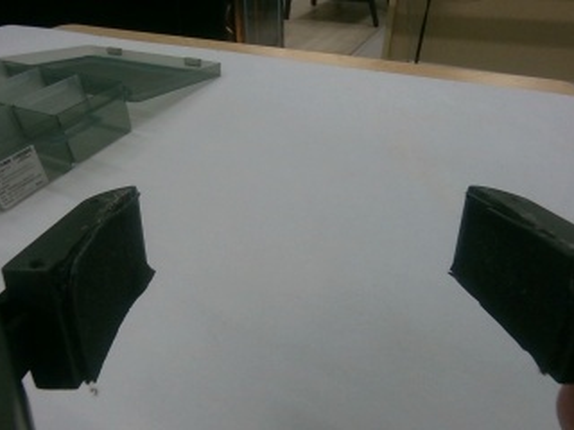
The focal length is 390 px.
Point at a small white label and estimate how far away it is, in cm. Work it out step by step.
Pixel: (15, 176)
Edge pixels: (6, 157), (26, 195)
Span in the image = √((26 − 6)² + (195 − 157)²) = 43 px
Real span ≈ 2.8 cm
Distance from the camera = focal length × real span / span in the image = 390 × 2.8 / 43 = 25.4 cm
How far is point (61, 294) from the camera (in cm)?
6.7
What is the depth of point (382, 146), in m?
0.296
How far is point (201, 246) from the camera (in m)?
0.218
